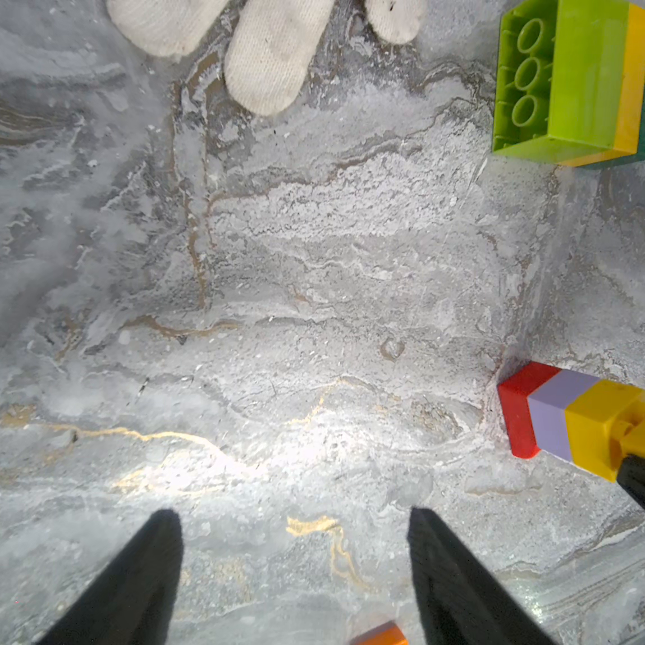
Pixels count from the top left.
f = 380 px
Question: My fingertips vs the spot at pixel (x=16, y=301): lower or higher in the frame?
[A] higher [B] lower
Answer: B

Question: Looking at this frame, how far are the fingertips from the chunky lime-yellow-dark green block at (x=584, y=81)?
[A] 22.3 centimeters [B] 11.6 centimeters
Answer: A

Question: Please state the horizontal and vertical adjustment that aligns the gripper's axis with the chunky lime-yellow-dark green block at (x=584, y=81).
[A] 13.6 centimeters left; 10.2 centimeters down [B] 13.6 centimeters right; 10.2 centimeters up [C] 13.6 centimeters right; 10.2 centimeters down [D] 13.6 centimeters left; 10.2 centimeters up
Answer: B

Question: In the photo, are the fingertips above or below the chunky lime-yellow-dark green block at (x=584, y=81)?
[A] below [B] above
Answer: A

